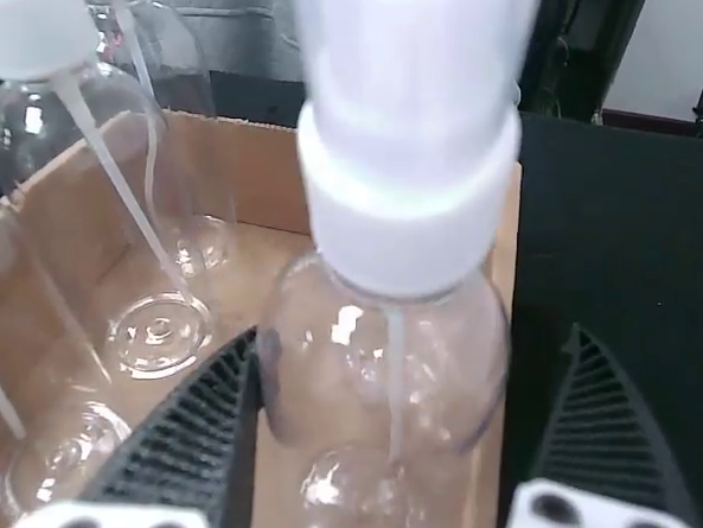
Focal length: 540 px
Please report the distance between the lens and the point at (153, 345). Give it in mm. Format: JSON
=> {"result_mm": 187}
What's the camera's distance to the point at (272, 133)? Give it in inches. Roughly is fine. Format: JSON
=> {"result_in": 8}
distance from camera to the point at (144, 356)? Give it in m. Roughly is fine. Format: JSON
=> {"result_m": 0.18}
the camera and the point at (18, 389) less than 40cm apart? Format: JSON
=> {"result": true}
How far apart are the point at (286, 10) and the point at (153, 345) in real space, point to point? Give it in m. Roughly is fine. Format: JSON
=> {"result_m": 0.37}
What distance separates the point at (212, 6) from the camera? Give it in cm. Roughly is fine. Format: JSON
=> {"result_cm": 47}
